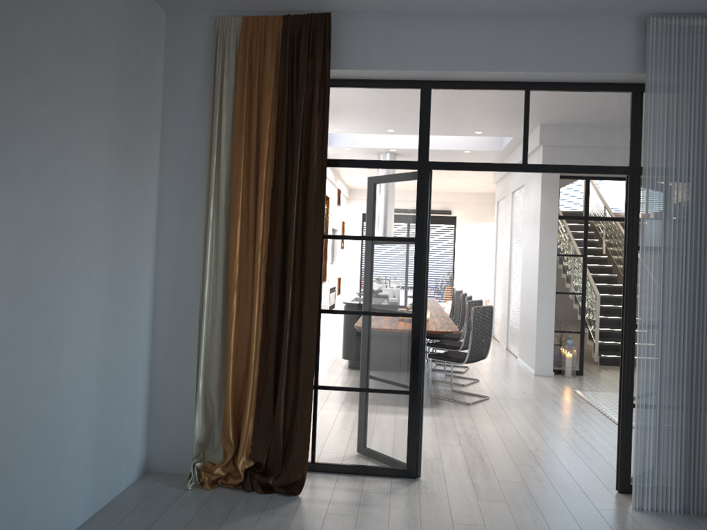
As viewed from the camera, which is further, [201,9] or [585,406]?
[585,406]

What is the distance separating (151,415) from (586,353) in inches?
325

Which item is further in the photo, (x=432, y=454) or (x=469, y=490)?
(x=432, y=454)

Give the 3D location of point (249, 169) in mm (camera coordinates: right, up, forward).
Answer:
(-675, 517, 3976)

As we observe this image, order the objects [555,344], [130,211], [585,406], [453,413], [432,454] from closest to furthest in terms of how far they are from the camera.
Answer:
[130,211] → [432,454] → [453,413] → [585,406] → [555,344]

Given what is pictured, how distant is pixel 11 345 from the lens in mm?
2621

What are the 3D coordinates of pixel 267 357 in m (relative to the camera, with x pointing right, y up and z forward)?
(-0.55, -0.69, 3.90)

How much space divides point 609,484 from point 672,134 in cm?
235

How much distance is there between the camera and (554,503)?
12.5ft

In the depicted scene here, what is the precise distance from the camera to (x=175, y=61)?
13.5 ft

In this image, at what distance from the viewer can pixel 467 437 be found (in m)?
5.16

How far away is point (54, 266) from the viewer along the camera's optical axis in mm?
2919

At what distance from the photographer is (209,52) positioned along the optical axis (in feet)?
13.4

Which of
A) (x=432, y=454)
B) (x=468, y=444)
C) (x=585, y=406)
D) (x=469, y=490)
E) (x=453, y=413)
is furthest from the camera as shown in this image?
(x=585, y=406)

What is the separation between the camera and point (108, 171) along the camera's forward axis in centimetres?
341

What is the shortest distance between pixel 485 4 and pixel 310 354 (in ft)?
7.94

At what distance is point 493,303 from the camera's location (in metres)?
12.2

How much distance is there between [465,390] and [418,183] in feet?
11.9

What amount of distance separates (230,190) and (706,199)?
2.99m

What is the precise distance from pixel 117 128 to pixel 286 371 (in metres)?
1.76

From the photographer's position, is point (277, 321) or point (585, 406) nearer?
point (277, 321)

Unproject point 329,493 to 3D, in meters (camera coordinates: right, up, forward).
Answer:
(-0.15, -1.53, 3.81)

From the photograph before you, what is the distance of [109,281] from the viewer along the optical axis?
3.47 meters
